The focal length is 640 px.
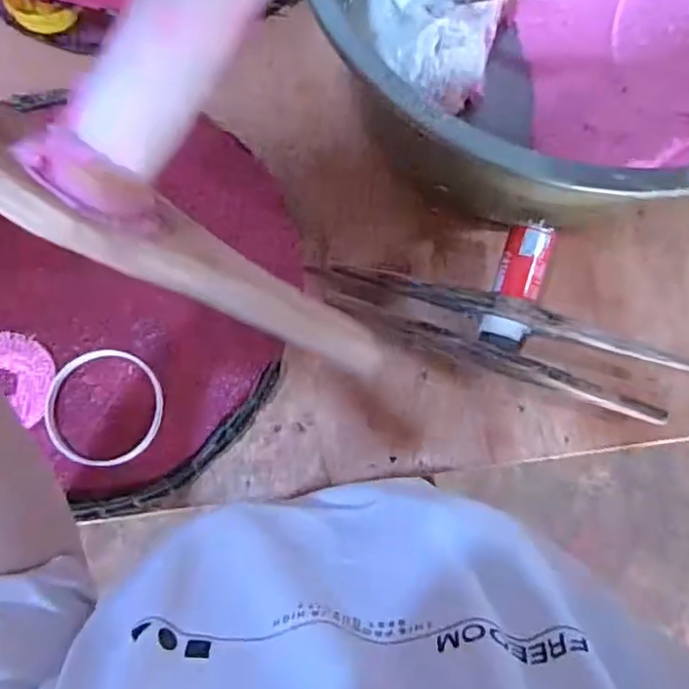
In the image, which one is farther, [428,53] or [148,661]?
[428,53]

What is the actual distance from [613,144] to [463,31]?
166mm

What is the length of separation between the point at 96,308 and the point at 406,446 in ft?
0.902

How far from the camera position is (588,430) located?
0.510 m

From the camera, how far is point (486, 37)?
56.4cm

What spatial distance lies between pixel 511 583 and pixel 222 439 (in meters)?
0.284

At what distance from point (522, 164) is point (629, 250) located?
216 millimetres

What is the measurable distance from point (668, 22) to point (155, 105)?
1.423 feet

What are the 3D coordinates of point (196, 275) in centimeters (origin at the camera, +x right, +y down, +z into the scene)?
(-5.5, -2.5, 23.6)

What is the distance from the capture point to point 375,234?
548 millimetres

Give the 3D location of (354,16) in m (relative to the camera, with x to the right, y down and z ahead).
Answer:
(0.009, -0.292, 0.568)

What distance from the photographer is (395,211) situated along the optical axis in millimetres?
559

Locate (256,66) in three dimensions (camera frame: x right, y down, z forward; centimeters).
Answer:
(-8.0, -25.1, 57.8)

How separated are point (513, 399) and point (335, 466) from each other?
0.506ft

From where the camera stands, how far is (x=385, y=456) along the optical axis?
505 millimetres

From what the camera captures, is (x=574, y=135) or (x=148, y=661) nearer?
(x=148, y=661)

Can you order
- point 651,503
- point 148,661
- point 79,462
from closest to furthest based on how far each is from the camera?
point 148,661
point 79,462
point 651,503

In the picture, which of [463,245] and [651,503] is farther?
[651,503]

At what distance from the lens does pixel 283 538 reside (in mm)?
334

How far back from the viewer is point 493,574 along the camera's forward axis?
0.281 m

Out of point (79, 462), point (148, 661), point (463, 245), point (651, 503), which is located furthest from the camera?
point (651, 503)

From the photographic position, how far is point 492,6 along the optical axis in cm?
54.9

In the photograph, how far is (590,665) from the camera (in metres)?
0.234
